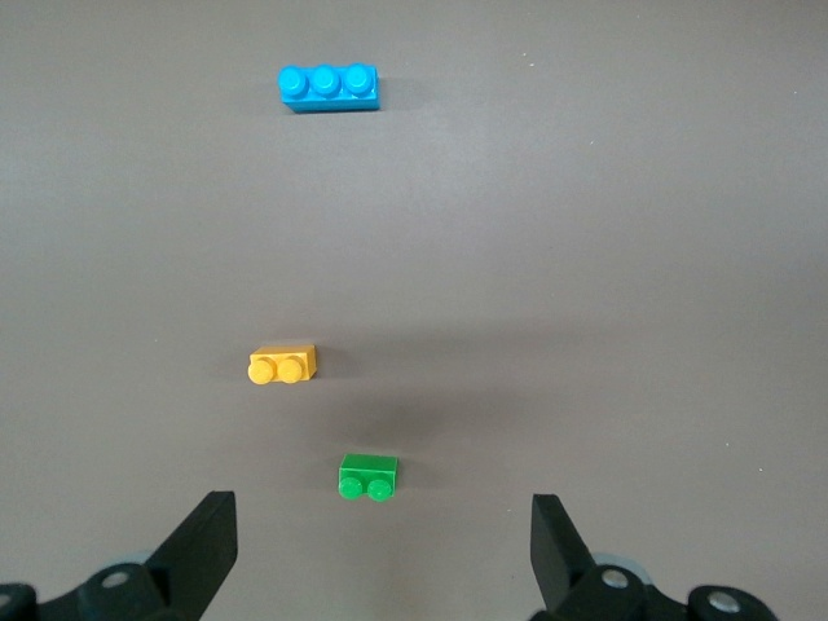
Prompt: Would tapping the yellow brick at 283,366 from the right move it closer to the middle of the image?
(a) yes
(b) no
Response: (b)

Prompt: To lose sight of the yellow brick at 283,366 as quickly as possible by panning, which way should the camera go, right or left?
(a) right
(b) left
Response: (a)

